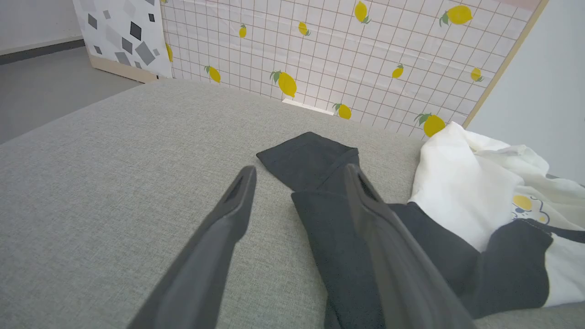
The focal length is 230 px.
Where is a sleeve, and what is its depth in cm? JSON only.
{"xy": [315, 160], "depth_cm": 27.9}
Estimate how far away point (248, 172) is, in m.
0.106
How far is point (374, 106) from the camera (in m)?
0.827
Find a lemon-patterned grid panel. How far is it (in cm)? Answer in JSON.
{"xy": [343, 55], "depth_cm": 76.6}
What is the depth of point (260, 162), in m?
0.267
